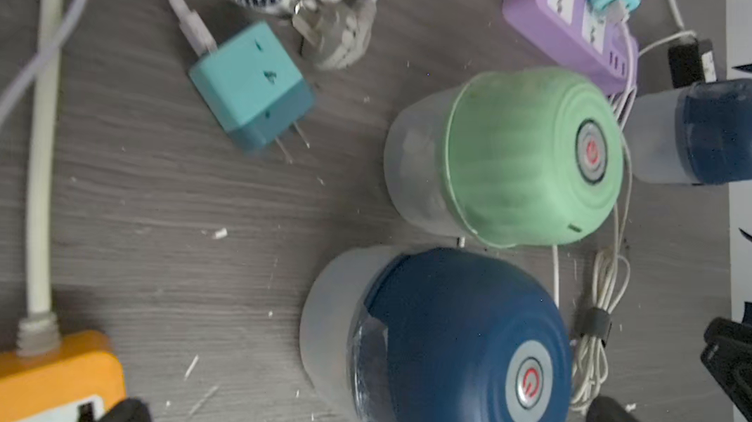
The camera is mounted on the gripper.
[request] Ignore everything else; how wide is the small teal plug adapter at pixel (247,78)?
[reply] 0.044 metres.
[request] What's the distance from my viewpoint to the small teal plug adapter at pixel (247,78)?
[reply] 0.213 metres.
